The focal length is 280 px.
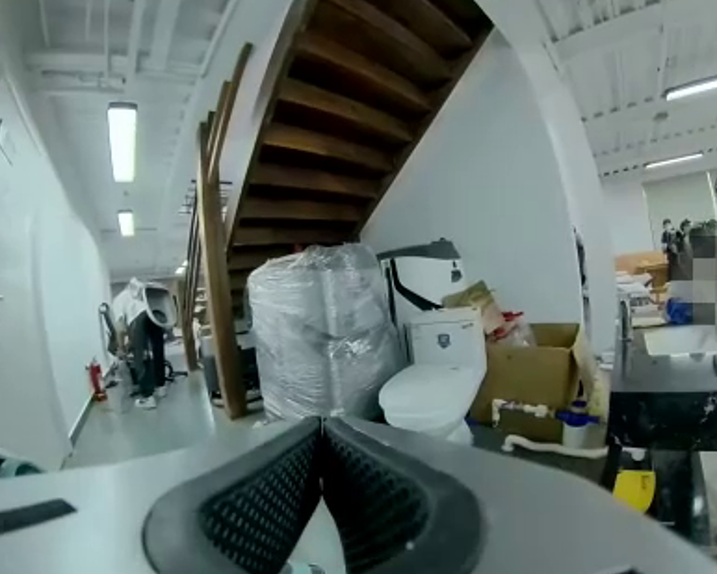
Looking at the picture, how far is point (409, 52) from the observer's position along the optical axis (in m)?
1.57

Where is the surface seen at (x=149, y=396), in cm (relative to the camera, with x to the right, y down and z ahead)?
(-213.2, 118.1, 235.0)

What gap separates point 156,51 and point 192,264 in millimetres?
2140

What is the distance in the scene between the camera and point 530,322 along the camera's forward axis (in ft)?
5.98

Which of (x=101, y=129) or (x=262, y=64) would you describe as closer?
(x=262, y=64)

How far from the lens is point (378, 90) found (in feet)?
5.67

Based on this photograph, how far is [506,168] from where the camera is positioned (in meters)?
1.84

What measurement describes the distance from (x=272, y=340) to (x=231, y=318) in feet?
2.63

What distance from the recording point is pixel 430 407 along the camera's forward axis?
108.3 cm

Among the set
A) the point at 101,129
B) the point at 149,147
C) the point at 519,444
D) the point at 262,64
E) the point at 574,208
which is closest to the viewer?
the point at 519,444

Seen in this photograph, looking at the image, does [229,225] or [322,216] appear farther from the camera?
[322,216]

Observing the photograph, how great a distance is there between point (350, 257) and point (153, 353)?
2.59 metres

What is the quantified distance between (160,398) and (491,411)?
9.860 ft

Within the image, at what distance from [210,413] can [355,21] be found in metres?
3.05

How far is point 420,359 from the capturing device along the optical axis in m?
1.50

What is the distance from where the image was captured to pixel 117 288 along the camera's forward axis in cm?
431.2

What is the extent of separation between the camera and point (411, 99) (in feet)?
6.20

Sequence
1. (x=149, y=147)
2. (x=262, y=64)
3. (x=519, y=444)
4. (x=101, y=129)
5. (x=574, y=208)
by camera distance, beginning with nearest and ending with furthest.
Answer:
(x=519, y=444) → (x=262, y=64) → (x=574, y=208) → (x=101, y=129) → (x=149, y=147)

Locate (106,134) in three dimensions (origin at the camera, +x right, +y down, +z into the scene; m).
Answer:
(-2.574, -1.593, 1.992)

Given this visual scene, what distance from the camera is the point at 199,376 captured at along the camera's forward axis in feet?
10.31

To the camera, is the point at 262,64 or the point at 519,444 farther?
the point at 262,64

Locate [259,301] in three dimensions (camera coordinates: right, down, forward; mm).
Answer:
(-543, 85, 1476)

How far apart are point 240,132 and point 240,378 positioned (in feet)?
6.24
